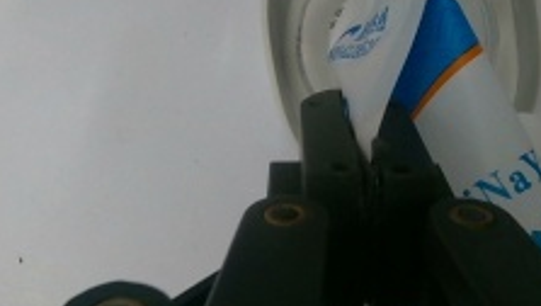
farther item, the point at column 212, row 304 vs the open white tub at column 522, row 15 ... The open white tub at column 522, row 15.
line length the point at column 180, row 71 to the point at column 212, row 304 ... 206 mm.
the point at column 141, row 120 distance to camera ... 264 mm.
the open white tub at column 522, row 15 to the point at column 389, row 173 dist ... 85 mm.
the point at column 8, row 134 range from camera ... 275 mm.
distance from camera to the point at column 241, row 144 ... 259 mm.
the point at column 474, row 86 camera distance ... 110 mm.
